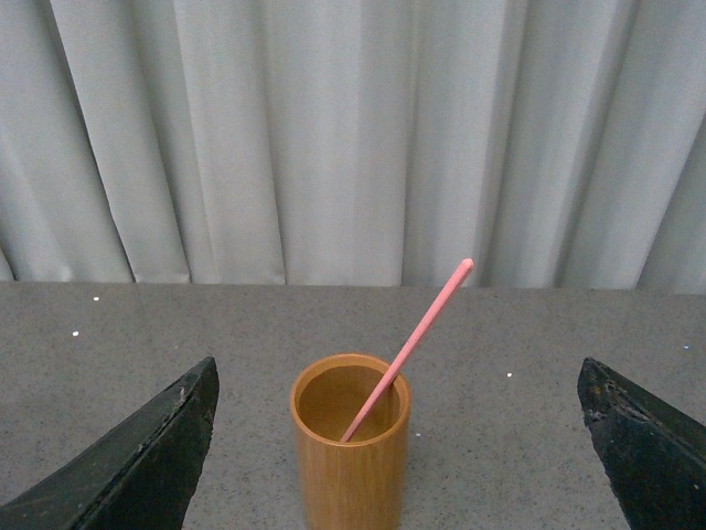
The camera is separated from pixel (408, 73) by 19.9 in.
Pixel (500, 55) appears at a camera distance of 19.3 in.
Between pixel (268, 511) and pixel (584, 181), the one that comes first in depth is pixel (268, 511).
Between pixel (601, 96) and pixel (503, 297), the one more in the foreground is pixel (601, 96).
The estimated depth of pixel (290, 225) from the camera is 24.4 in.
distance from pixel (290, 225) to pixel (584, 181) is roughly 16.2 in
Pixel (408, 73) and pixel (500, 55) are 4.1 in apart.
